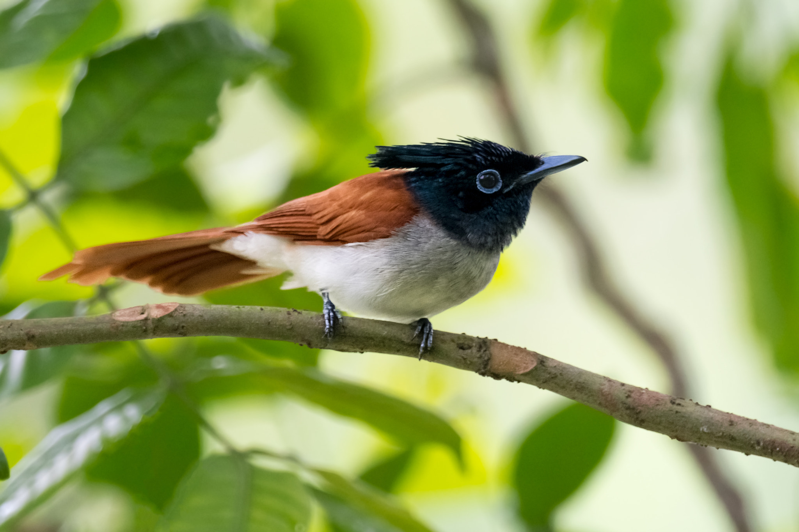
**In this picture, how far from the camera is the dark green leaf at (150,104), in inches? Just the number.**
13.8

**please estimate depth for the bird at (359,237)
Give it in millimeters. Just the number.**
366

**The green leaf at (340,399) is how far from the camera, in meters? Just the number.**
0.339

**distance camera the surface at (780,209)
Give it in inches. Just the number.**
16.9

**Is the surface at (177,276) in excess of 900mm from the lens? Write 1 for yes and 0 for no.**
0

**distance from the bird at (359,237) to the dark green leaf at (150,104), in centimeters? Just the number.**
8.0

